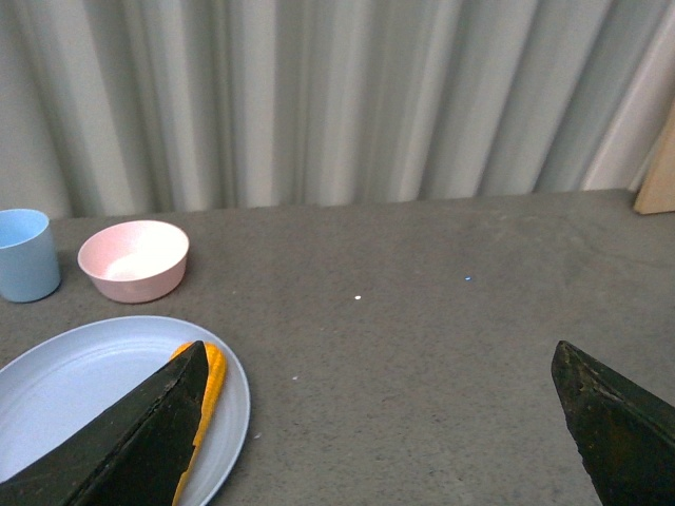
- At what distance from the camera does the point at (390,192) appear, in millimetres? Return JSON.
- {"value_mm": 747}
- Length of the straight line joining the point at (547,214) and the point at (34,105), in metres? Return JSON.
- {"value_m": 0.804}
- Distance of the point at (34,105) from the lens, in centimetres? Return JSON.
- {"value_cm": 52.7}
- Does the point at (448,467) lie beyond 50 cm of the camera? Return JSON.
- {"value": false}
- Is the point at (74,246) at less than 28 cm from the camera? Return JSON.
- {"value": false}
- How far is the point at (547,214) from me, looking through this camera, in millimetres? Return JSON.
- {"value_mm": 753}
